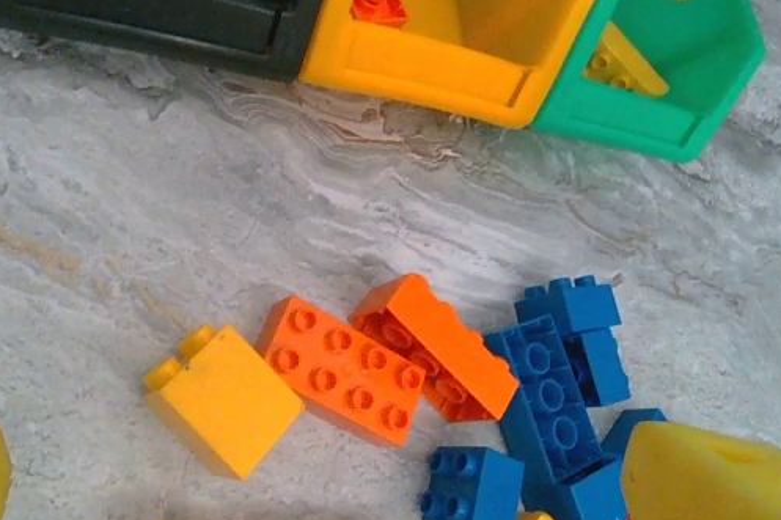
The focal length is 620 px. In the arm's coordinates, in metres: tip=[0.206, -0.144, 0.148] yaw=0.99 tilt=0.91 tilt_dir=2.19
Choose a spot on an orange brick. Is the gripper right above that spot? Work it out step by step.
Orange brick: at (355, 382)
Spot straight below the gripper: (143, 463)
Offset right in the picture ≈ 0.071 m
Offset up in the picture ≈ 0.029 m
Picture right, in the arm's axes = (cos(yaw), sin(yaw)) = (cos(0.99), sin(0.99)) = (0.549, 0.836)
Picture up, in the arm's axes = (-sin(yaw), cos(yaw)) = (-0.836, 0.549)
Move = offset right × picture right + offset up × picture up = 0.071 × (0.549, 0.836) + 0.029 × (-0.836, 0.549) = (0.015, 0.075) m
Goal = tip + move = (0.206, -0.144) + (0.015, 0.075) = (0.221, -0.069) m
Length of the move = √(0.015² + 0.075²) = 0.076 m
Lined up (within 0.02 m)? 0.076 ≥ 0.02, so no
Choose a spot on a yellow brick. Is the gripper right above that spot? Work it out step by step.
Yellow brick: at (223, 401)
Spot straight below the gripper: (143, 463)
Offset right in the picture ≈ 0.017 m
Offset up in the picture ≈ 0.018 m
Picture right, in the arm's axes = (cos(yaw), sin(yaw)) = (cos(0.99), sin(0.99)) = (0.549, 0.836)
Picture up, in the arm's axes = (-sin(yaw), cos(yaw)) = (-0.836, 0.549)
Move = offset right × picture right + offset up × picture up = 0.017 × (0.549, 0.836) + 0.018 × (-0.836, 0.549) = (-0.006, 0.024) m
Goal = tip + move = (0.206, -0.144) + (-0.006, 0.024) = (0.200, -0.120) m
Length of the move = √((-0.006)² + 0.024²) = 0.025 m
Lined up (within 0.02 m)? 0.025 ≥ 0.02, so no
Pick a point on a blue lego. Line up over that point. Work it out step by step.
Blue lego: at (475, 490)
Spot straight below the gripper: (143, 463)
Offset right in the picture ≈ 0.114 m
Offset up in the picture ≈ -0.009 m
Picture right, in the arm's axes = (cos(yaw), sin(yaw)) = (cos(0.99), sin(0.99)) = (0.549, 0.836)
Picture up, in the arm's axes = (-sin(yaw), cos(yaw)) = (-0.836, 0.549)
Move = offset right × picture right + offset up × picture up = 0.114 × (0.549, 0.836) + (-0.009) × (-0.836, 0.549) = (0.070, 0.090) m
Goal = tip + move = (0.206, -0.144) + (0.070, 0.090) = (0.276, -0.054) m
Length of the move = √(0.070² + 0.090²) = 0.114 m
Lined up before moving (within 0.02 m)? 0.114 ≥ 0.02, so no
